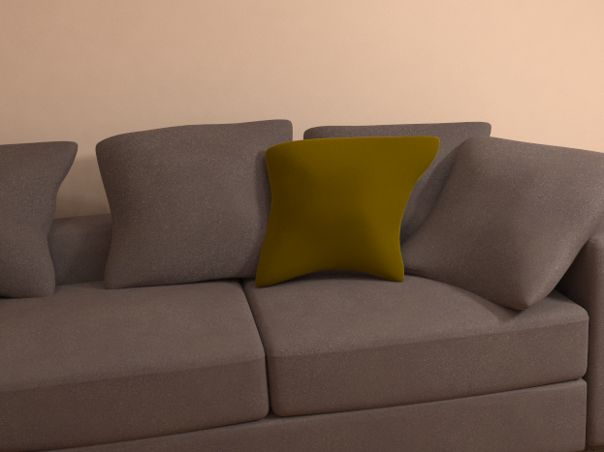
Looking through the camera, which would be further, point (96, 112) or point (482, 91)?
point (482, 91)

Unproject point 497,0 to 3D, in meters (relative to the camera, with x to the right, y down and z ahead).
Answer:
(0.87, -1.00, 3.91)

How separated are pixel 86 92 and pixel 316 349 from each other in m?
1.76

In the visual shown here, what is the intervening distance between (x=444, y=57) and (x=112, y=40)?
57.4 inches

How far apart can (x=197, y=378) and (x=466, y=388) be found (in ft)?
2.75

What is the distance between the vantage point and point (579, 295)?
278cm

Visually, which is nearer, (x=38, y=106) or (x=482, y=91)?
(x=38, y=106)

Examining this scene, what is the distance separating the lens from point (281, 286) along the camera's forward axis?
3.10 metres

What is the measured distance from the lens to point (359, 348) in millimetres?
2577

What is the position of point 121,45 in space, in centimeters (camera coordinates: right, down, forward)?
(-77, -76, 368)

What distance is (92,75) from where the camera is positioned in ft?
12.1

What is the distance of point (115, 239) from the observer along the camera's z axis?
10.7ft

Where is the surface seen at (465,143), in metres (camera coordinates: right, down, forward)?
(0.61, -0.30, 3.23)

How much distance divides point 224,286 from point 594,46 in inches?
82.9

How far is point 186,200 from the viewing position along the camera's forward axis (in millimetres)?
3167

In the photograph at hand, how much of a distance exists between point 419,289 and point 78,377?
3.77ft

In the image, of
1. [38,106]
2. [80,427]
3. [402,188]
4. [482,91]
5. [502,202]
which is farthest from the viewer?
[482,91]

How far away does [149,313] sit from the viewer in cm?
282

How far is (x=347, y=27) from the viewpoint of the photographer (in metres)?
3.82

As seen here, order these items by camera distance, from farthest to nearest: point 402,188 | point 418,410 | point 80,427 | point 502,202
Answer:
1. point 402,188
2. point 502,202
3. point 418,410
4. point 80,427

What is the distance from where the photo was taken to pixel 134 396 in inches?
98.2

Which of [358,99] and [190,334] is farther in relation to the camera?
[358,99]

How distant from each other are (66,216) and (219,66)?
3.10ft
